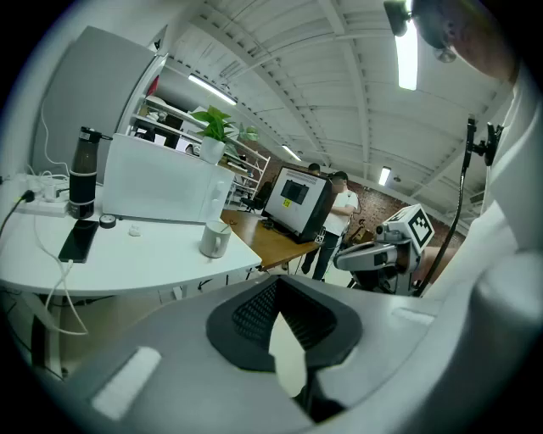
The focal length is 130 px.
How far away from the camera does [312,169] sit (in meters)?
1.621

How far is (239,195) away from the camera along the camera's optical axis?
3.760 meters

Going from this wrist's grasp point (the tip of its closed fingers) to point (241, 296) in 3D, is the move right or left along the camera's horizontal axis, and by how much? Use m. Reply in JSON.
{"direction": "left", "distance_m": 0.029}

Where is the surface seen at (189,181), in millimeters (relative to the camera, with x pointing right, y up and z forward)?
(-299, 121, 398)

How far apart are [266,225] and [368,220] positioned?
4220 millimetres

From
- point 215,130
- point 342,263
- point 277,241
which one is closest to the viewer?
point 342,263

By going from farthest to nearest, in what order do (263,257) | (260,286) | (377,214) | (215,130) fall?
(377,214) → (263,257) → (215,130) → (260,286)

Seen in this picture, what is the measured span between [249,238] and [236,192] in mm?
3296

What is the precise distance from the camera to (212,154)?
40.6cm

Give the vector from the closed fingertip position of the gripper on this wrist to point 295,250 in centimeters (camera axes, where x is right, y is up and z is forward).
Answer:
(12.3, -15.8, 64.6)

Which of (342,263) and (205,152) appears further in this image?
(205,152)

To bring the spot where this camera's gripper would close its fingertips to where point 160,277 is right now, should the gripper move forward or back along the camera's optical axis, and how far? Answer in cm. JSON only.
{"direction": "forward", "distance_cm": 10.2}

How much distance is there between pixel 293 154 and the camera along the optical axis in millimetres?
4398

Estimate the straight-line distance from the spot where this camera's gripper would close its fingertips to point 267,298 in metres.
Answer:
0.028

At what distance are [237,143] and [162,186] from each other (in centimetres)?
362.9

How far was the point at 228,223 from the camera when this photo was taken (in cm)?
70.4

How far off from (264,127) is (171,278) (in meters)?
4.540

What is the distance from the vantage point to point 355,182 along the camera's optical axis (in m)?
4.067

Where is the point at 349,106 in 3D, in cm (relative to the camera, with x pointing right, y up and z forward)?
(132.2, 193.7, 165.2)

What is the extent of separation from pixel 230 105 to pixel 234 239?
13.489 ft

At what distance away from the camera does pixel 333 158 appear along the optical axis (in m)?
3.968

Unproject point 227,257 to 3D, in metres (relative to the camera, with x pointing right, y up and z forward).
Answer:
(-0.154, -0.138, 0.402)

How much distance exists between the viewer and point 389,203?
338.9 centimetres

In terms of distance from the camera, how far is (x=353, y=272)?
0.217m

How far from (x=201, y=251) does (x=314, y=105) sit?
121.92 inches

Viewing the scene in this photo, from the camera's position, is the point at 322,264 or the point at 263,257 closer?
the point at 263,257

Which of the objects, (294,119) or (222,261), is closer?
(222,261)
